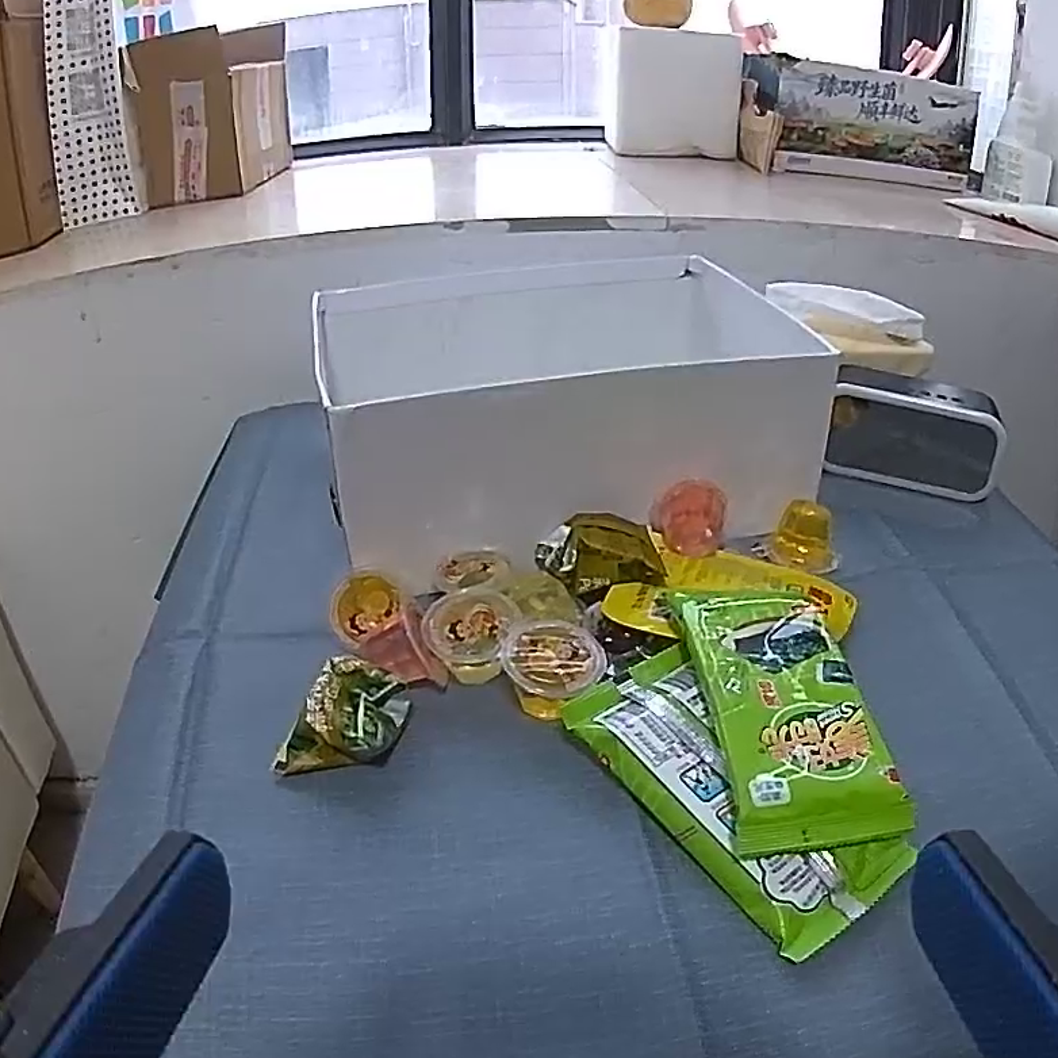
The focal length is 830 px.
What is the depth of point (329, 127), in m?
1.060
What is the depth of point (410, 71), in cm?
102.6
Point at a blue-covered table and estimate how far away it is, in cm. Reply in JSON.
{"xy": [455, 959], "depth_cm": 28.5}
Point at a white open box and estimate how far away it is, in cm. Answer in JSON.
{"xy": [577, 398], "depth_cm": 41.0}
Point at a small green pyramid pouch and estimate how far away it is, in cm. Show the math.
Location: (341, 717)
Edges: (325, 770), (378, 670)
Apparent size = √((378 - 325)² + (770 - 670)²) = 113 px
Real size ≈ 5.1 cm
Distance from the camera = focal length × real size / apparent size = 830 × 5.1 / 113 = 37.5 cm
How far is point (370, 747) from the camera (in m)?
0.345
